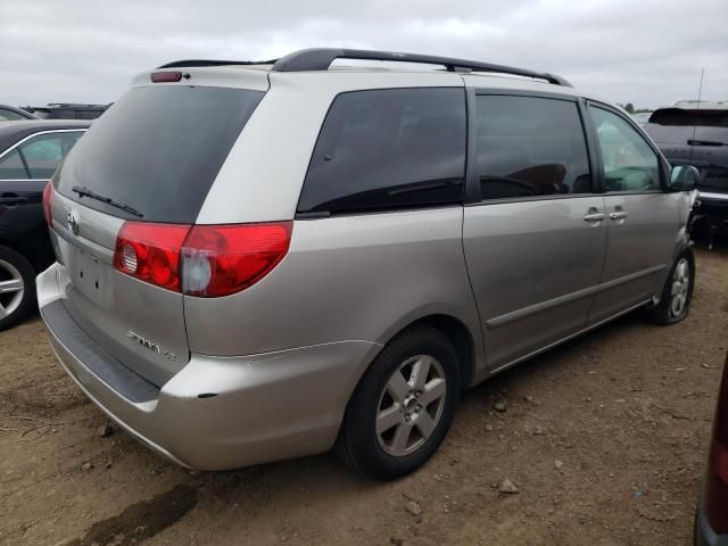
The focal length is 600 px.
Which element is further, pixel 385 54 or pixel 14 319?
pixel 14 319

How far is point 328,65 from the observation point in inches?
92.0

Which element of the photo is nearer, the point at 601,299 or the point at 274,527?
the point at 274,527

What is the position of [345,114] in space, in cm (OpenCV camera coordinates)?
(-7, -59, 223)

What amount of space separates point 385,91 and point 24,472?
7.42ft

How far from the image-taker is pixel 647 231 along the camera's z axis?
386cm

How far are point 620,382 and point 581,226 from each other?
1018 mm

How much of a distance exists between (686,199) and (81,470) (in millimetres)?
4208

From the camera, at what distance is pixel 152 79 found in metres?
2.56

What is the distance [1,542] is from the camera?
2238 mm

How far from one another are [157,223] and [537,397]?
230 centimetres

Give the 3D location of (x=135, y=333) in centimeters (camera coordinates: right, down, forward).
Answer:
(-82, 22, 216)

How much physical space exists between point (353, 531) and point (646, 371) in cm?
233

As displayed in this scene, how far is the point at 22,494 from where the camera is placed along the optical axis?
8.18 ft

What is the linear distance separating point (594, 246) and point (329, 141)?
188 cm

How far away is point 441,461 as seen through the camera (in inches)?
109

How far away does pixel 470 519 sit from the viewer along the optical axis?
2.38m

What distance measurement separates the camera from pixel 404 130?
245 cm

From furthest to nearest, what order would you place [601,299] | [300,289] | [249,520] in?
[601,299] → [249,520] → [300,289]

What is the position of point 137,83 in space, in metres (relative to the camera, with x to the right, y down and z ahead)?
(-1.02, -0.85, 2.71)

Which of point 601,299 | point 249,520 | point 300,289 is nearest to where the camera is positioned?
point 300,289

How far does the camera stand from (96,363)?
233cm

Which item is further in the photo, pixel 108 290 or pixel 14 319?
pixel 14 319
